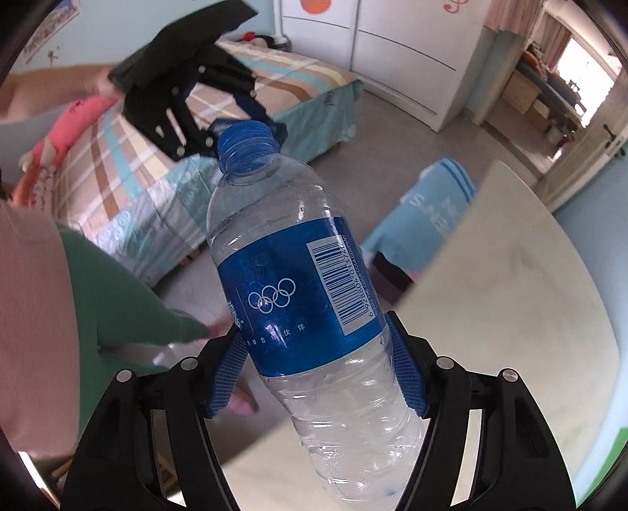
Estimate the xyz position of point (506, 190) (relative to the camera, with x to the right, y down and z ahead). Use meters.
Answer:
(0.296, -0.103, 0.279)

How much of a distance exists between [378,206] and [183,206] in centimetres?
87.2

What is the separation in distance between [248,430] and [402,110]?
2.128 m

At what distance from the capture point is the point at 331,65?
89.7 centimetres

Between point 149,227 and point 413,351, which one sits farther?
point 149,227

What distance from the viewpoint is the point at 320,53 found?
1517 millimetres

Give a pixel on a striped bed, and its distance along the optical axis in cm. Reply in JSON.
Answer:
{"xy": [157, 165], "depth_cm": 66.3}

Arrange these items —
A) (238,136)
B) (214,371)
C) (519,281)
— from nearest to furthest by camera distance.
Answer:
1. (214,371)
2. (238,136)
3. (519,281)

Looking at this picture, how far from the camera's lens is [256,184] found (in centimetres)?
8.8

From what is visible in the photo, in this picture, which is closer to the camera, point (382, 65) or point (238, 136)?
point (238, 136)

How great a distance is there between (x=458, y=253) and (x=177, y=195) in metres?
0.783

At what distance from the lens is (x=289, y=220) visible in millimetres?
84

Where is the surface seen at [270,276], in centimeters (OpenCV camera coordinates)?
(-1.6, 0.7, 8.2)

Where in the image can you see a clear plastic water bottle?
[298, 283]

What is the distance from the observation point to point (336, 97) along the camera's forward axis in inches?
34.93

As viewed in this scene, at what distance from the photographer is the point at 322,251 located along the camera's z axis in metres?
0.086

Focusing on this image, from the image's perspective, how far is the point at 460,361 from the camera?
19.5cm

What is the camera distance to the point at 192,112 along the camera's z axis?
77.6cm

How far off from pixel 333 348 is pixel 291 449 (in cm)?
16.8

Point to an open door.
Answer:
[589, 130]
